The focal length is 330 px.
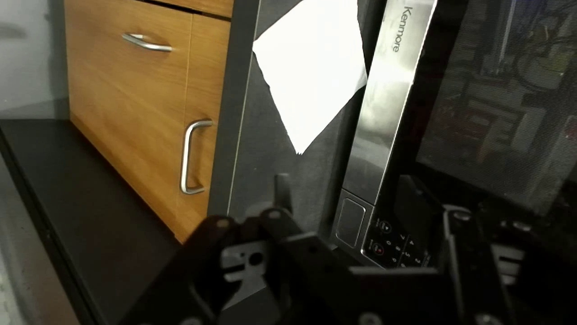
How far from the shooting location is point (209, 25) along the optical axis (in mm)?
382

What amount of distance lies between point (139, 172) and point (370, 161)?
405 millimetres

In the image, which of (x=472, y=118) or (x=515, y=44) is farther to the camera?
(x=472, y=118)

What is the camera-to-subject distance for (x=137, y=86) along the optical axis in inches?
21.38

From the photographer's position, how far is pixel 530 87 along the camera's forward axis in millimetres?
310

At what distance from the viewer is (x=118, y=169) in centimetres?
66.5

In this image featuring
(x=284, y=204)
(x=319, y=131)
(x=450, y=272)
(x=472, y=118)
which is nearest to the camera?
(x=450, y=272)

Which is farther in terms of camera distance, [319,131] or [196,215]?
[196,215]

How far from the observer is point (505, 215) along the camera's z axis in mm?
344

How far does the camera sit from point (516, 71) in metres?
0.316

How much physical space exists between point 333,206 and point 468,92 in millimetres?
268

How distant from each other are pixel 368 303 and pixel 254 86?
273 mm

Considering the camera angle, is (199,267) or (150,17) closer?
(199,267)

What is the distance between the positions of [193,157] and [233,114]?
14.0 centimetres

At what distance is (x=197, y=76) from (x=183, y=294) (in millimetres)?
371

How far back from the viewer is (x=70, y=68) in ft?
2.586

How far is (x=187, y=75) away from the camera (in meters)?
0.432

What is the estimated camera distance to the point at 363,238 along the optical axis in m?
0.481

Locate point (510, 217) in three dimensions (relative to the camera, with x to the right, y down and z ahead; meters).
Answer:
(0.228, 0.056, 0.342)

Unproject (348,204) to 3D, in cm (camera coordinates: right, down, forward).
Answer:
(8.8, 6.1, 48.5)

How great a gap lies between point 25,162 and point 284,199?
79.7cm

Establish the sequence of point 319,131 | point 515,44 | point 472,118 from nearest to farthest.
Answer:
1. point 515,44
2. point 472,118
3. point 319,131

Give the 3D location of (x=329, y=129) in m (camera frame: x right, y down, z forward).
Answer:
(0.054, -0.045, 0.441)
